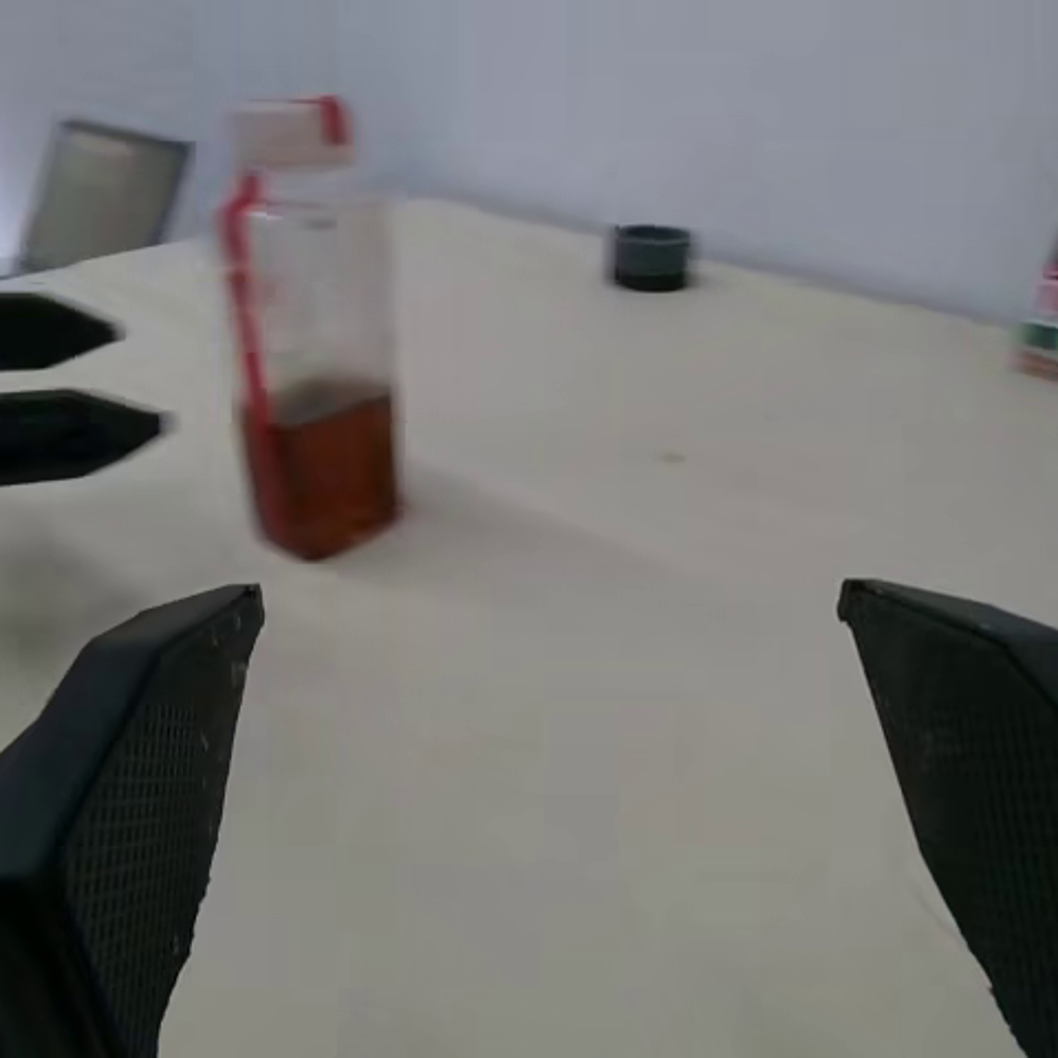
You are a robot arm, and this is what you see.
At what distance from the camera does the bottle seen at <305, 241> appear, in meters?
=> 0.307 meters
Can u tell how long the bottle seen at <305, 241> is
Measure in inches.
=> 6.8 inches
